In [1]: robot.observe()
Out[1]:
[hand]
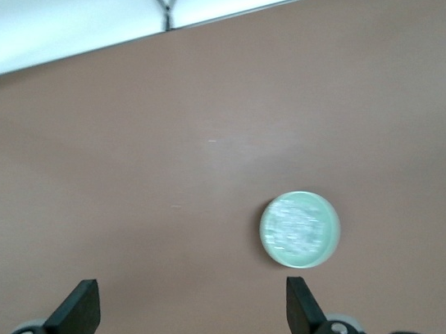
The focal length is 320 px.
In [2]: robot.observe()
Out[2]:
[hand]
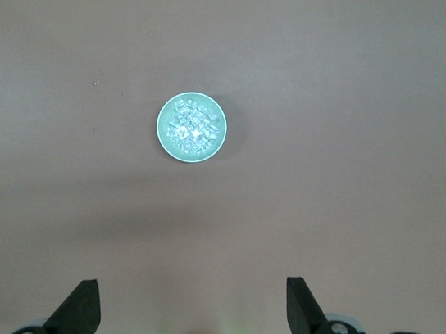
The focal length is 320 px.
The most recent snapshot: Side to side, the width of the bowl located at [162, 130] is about five inches.
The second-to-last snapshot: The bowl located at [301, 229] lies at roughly twenty-three inches from the camera.
